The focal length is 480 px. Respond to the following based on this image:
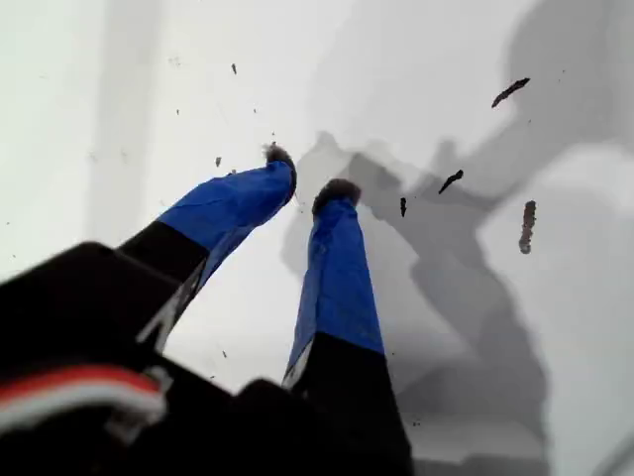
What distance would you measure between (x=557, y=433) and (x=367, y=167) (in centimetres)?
11.0

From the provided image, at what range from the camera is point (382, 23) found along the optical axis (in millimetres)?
154

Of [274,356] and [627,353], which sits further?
[274,356]

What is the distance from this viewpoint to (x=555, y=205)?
144 mm

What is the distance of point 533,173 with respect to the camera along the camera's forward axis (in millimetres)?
145

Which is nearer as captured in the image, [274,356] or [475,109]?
[475,109]

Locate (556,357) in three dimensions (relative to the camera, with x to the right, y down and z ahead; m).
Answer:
(0.077, 0.038, 0.157)

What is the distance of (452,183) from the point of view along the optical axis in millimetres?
158

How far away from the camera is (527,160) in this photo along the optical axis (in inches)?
5.69

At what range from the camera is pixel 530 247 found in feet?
0.496

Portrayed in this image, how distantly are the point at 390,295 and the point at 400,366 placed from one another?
0.095ft

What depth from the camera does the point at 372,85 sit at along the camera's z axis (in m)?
0.161

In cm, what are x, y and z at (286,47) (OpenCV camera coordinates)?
(-1.0, -6.8, 17.3)

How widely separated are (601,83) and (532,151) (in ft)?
0.078

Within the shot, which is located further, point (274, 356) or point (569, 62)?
point (274, 356)

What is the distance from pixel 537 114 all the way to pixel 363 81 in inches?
2.17

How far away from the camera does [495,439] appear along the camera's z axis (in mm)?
175

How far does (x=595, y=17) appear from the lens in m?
0.127

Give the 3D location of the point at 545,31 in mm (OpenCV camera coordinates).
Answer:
(63, -56, 134)

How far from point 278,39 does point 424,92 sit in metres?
0.057

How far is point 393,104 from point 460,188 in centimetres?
3.5
